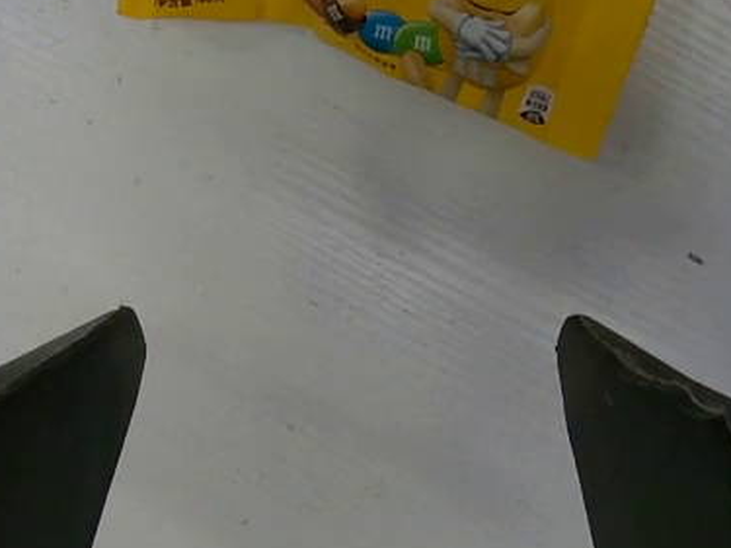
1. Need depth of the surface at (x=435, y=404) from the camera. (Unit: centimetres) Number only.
24
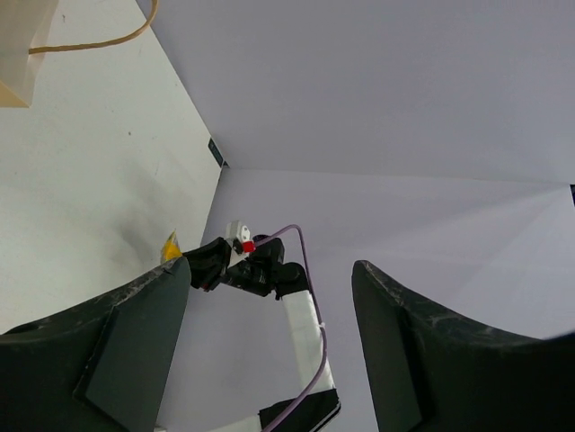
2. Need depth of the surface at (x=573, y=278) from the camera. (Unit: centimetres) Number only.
79
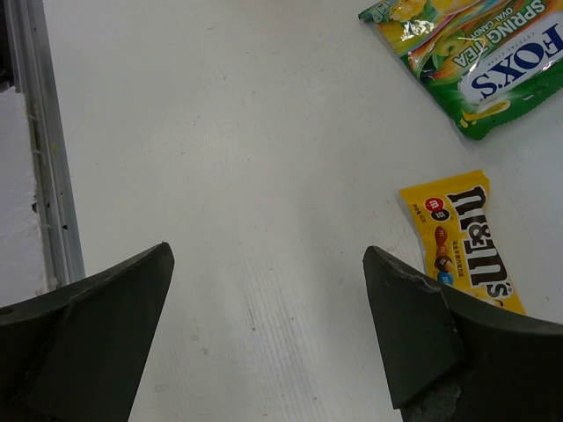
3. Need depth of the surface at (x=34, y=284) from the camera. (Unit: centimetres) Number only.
35
